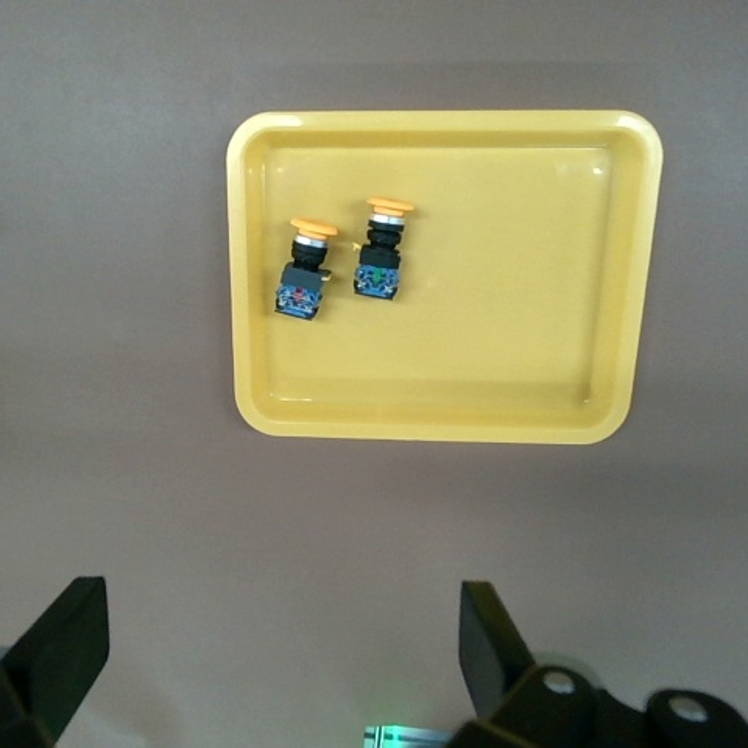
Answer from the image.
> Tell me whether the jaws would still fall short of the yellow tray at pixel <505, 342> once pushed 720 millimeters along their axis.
no
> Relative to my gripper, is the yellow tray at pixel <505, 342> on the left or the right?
right
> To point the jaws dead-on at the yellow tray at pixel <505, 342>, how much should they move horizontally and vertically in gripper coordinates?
166 millimeters right, 47 millimeters up
